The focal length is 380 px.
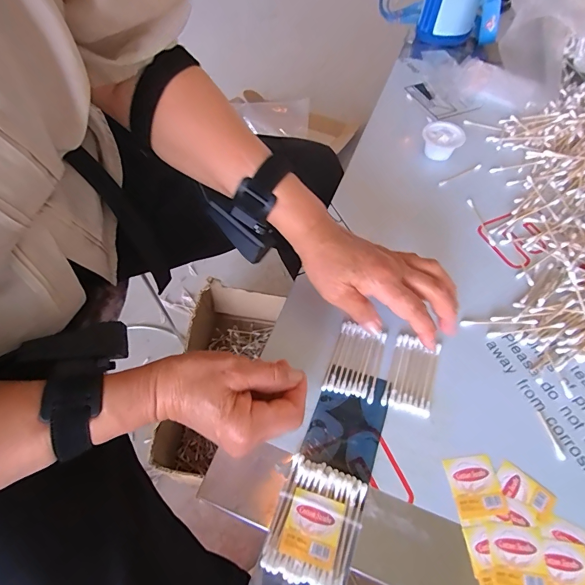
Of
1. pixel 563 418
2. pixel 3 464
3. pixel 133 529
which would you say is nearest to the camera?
pixel 3 464

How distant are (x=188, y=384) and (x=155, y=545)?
0.413 feet

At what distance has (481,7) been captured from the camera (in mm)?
634

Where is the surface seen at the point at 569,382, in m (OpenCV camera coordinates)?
(0.254, 0.082, 0.345)

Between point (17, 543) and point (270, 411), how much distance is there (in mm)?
176

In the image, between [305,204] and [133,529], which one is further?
[305,204]

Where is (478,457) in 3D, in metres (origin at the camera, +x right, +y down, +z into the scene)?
(0.155, 0.137, 0.313)

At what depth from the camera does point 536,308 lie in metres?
0.379

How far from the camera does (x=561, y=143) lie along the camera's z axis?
50.7 cm

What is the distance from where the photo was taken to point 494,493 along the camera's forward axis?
0.976ft

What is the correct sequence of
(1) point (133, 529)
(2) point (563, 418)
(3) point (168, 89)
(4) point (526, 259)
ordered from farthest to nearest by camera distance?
(4) point (526, 259) → (2) point (563, 418) → (3) point (168, 89) → (1) point (133, 529)

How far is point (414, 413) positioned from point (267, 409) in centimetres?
14.5

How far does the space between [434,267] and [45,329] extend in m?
0.327

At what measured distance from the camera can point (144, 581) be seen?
25.0 centimetres

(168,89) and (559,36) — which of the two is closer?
(168,89)

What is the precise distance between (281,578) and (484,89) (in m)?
0.681

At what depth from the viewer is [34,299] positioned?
279mm

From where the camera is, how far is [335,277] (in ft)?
1.031

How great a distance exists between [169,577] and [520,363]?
1.135 ft

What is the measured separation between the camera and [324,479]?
0.294 metres

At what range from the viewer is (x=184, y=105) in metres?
0.303

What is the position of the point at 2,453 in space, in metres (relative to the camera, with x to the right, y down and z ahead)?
(-0.175, 0.097, 0.226)
